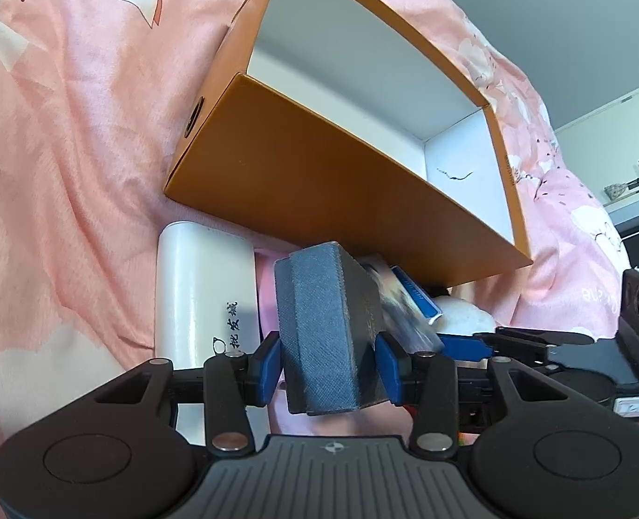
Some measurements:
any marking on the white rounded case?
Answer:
dark handwritten-style characters and a small line drawing
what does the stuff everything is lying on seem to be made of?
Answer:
It looks like soft, wrinkled fabric.
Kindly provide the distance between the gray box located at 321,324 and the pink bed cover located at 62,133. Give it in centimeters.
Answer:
18.6 centimetres.
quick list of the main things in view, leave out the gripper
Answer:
open box, white case, dark block, bedding
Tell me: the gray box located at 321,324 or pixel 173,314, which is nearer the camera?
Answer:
The gray box located at 321,324.
